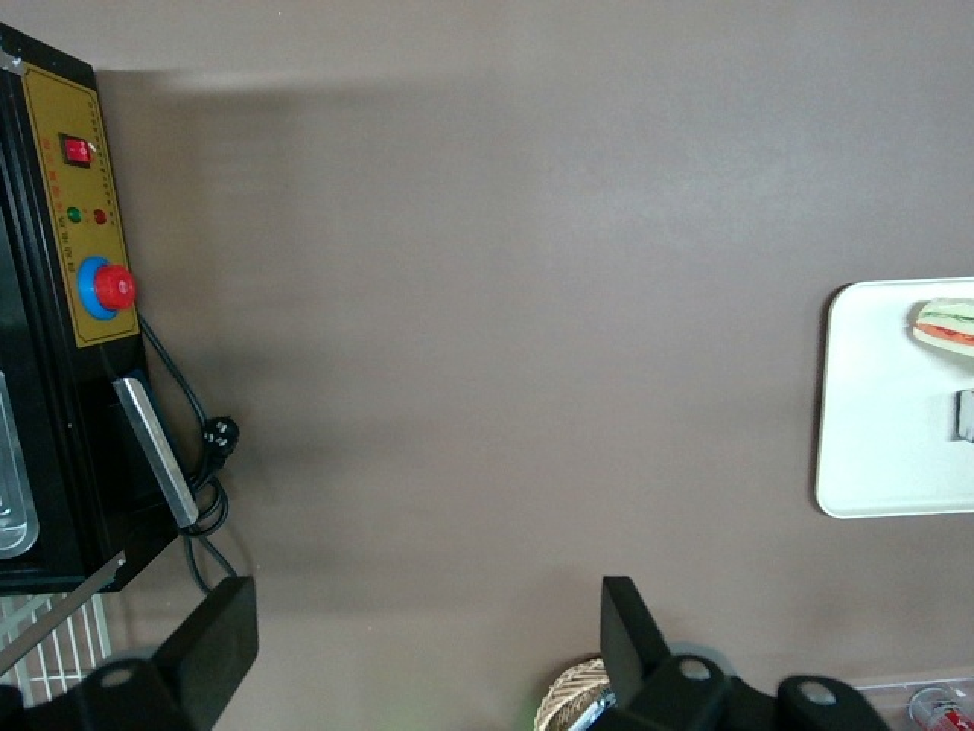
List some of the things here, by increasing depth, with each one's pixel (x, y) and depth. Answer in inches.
white tray: [889, 445], 24.5 in
white wire rack: [58, 661], 24.9 in
wicker basket: [585, 684], 25.4 in

